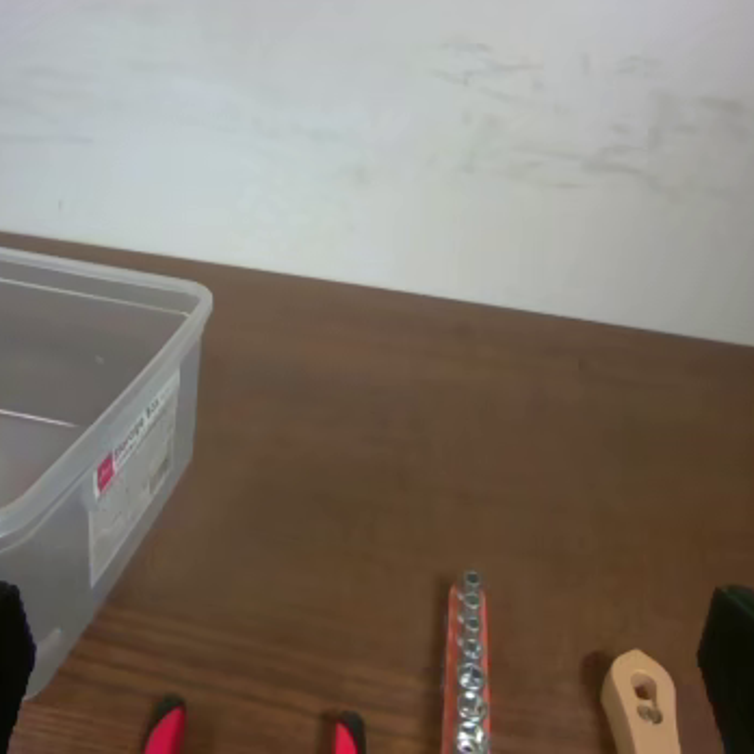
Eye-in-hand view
Using only one horizontal arrow key, which one, right or left, walks a crosshair from the printed label at (133, 471) onto the wooden handle at (638, 687)?
A: right
B: left
A
Someone behind the camera is looking at the wooden handle at (638, 687). Which way should they turn their head to see the printed label at (133, 471), left or right?
A: left
B: right
A
